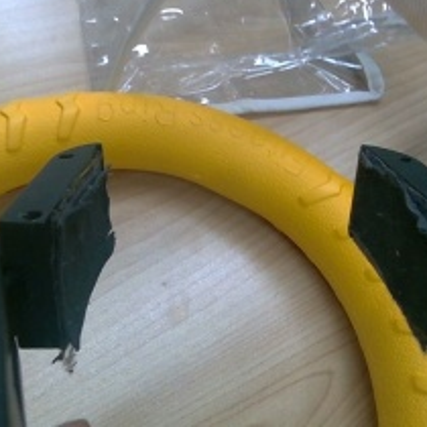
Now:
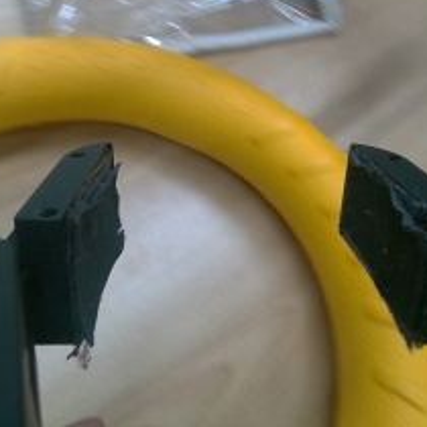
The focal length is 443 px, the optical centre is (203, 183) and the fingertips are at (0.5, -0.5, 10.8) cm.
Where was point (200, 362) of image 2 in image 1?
[237, 420]
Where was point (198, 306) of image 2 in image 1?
[236, 358]
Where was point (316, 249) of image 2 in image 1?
[350, 298]
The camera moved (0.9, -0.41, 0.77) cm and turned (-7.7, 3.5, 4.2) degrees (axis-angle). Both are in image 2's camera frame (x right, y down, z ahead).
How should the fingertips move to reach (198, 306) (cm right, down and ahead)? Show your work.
Same point in image 1: (236, 358)
Lens distortion: small
Without the rotation = (236, 358) rotated by (7.7, -3.5, -4.2) degrees = (218, 290)
Disparity in x = 218 - 198 = 20 px
Pixels from centre = 218 - 203 = 15 px
Depth = (focal length * move right - pixels from centre * move ahead) / disparity = (443 * 0.9 - 15 * 0.77) / 20 = (398.7 - 11.55) / 20 = 387.15 / 20 = 19.4 cm
Right of the camera = (x - centre x) * depth / focal length = (198 - 203) * 19.4 / 443 = -0.2 cm
Down from the camera = (y - centre y) * depth / focal length = (306 - 183) * 19.4 / 443 = 5.4 cm
Offset = (right, down, depth) - fingertips = (-0.2, 5.4, 19.4) - (0.5, -0.5, 10.8) = (-0.7, 5.9, 8.6) cm
Between the fingers? no
